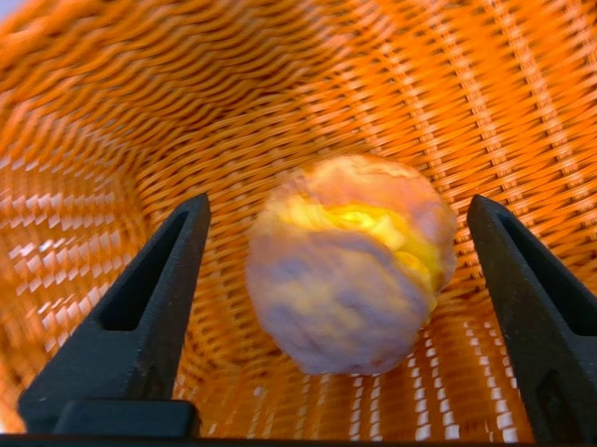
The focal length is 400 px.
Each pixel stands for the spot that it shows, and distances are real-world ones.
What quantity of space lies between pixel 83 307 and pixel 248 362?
0.081 m

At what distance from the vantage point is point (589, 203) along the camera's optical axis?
15.8cm

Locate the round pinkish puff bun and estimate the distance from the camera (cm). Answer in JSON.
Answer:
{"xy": [349, 272], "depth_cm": 13.2}

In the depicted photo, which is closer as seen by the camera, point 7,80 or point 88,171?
point 7,80

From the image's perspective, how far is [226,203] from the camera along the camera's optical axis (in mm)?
202

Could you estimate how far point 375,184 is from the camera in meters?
0.142

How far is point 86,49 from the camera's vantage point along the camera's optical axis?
0.487 ft

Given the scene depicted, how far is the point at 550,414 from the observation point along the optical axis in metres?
0.075

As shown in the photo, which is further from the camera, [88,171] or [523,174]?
[88,171]

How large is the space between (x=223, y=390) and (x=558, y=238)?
6.32 inches

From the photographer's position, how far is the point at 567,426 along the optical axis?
69 millimetres

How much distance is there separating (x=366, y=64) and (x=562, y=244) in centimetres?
11.2

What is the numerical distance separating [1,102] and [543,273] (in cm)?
19.0

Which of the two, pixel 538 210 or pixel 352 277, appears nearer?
pixel 352 277

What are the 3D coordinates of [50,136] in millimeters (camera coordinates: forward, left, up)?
(177, 109, 38)

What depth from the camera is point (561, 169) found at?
161 millimetres

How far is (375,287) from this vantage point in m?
0.132

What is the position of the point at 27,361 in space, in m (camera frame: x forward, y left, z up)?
(0.157, 0.106, -0.054)
